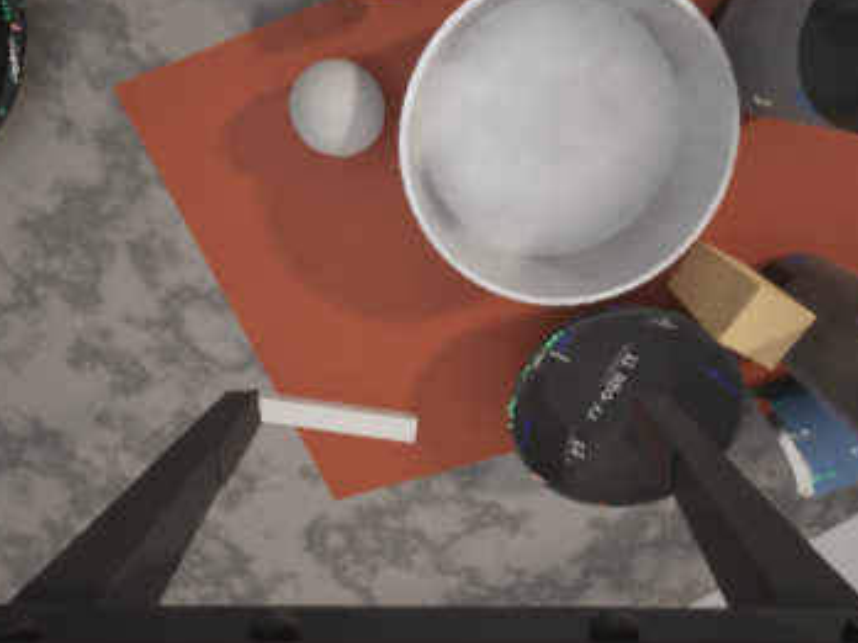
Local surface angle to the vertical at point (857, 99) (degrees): 32
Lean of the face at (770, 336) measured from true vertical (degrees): 90
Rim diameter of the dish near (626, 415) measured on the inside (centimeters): 10.9
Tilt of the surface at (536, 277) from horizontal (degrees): 88
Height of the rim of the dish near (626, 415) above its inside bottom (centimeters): 3.6
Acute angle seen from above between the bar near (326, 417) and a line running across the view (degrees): 8
